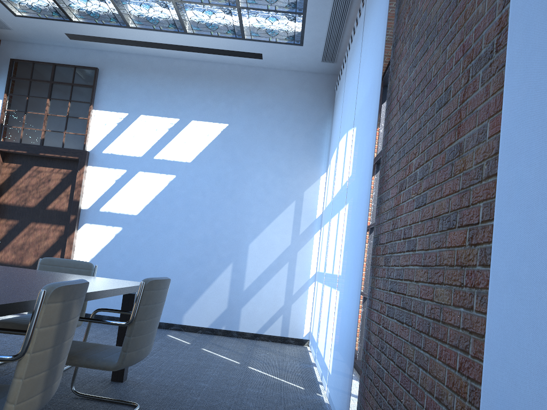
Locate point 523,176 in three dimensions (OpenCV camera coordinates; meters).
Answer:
(0.55, -0.10, 1.05)

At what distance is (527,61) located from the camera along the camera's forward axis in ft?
3.58

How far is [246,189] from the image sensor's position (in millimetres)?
6931

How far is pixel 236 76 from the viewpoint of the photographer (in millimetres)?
7083

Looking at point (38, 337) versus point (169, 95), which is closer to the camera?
point (38, 337)

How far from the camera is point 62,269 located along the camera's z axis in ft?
14.4

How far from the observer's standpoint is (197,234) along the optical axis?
6884 millimetres

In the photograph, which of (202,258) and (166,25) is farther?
(202,258)

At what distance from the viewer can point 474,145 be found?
156 centimetres

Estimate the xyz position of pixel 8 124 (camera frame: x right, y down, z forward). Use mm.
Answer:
(-3936, -1482, 7025)

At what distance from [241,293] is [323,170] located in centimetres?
215

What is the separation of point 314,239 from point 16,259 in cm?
437

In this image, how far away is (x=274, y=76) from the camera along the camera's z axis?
7.08m

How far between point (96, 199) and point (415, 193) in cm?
576

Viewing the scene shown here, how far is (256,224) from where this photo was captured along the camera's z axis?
271 inches

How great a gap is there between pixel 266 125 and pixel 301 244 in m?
1.83

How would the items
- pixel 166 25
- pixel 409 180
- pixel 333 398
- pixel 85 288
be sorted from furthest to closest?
1. pixel 166 25
2. pixel 333 398
3. pixel 409 180
4. pixel 85 288

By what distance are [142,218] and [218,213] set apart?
3.63 ft

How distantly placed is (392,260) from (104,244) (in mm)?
5348

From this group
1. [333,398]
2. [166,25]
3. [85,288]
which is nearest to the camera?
[85,288]

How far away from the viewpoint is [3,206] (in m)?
7.02

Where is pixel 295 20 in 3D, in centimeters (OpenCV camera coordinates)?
(26, -244, 567)

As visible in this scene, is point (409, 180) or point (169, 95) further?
point (169, 95)
